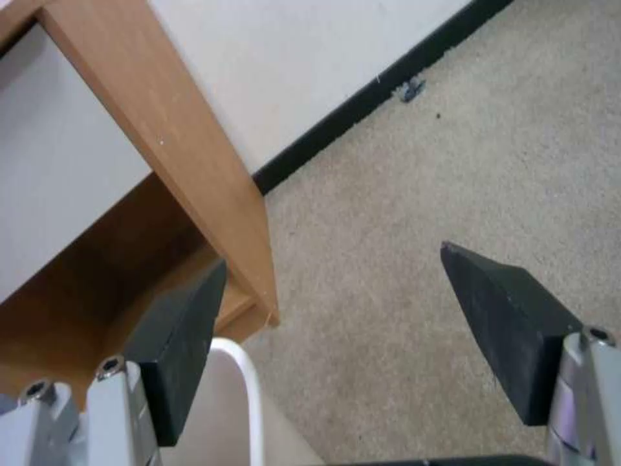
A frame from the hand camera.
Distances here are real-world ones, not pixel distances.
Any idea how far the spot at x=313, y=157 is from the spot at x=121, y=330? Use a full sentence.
The straight-line distance between the spot at x=313, y=157 and the spot at x=121, y=330 is 53.4 cm.
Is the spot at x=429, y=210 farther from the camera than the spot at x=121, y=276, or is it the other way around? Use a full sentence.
Of the spot at x=429, y=210 and the spot at x=121, y=276, the one farther from the camera is the spot at x=121, y=276.
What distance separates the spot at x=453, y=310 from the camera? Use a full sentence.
The spot at x=453, y=310 appears at a camera distance of 43.2 cm.
